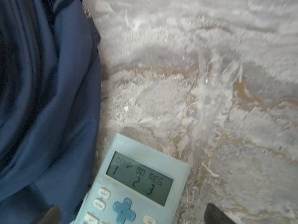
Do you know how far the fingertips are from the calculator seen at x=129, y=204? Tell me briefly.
Measured from the fingertips, the calculator seen at x=129, y=204 is 4.2 centimeters away.

